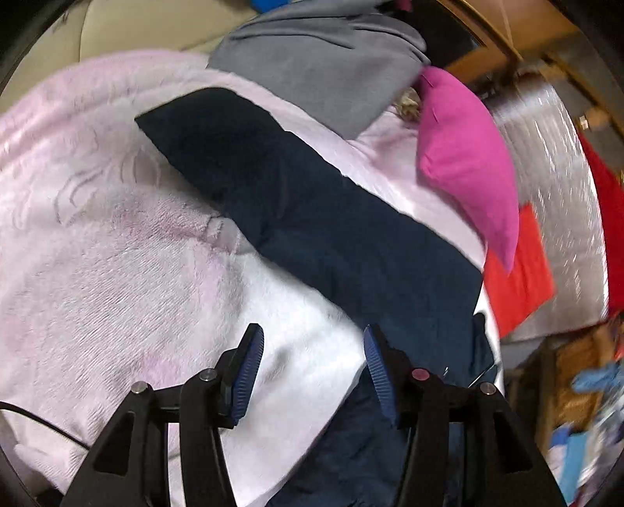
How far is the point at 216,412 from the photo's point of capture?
0.203 ft

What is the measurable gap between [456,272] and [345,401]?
6.86 inches

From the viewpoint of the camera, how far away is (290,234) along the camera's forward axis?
6.93 inches

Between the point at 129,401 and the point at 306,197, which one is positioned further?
the point at 306,197

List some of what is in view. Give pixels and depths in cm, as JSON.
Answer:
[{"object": "blanket", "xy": [117, 273], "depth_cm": 11.8}]

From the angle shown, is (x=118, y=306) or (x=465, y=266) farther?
(x=465, y=266)

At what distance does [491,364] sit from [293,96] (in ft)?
1.89

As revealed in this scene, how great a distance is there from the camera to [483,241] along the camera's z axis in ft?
1.44

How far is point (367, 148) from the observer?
0.37 meters

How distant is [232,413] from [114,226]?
0.15 m

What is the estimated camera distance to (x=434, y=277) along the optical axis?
0.21 meters

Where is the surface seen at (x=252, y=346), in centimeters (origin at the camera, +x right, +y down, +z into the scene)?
(-2.5, 3.3, 9.7)

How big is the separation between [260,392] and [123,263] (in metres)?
0.13

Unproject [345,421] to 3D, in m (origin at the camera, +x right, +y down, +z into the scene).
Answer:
(0.030, 0.134, 0.178)

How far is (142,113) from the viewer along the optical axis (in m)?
0.15

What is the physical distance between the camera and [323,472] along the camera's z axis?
145 mm

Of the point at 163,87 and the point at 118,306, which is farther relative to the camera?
the point at 163,87

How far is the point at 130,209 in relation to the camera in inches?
5.17
